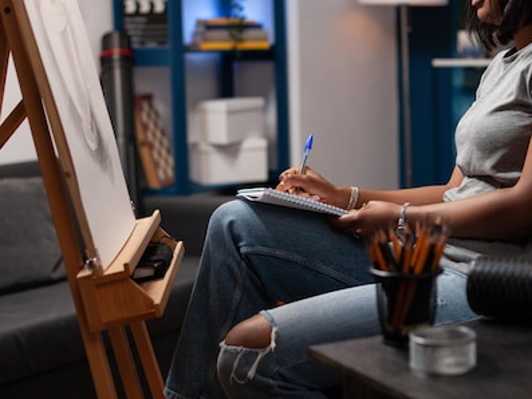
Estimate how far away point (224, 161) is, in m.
4.24
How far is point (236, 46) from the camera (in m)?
4.20
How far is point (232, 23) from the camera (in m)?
4.22
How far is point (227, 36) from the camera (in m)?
4.21
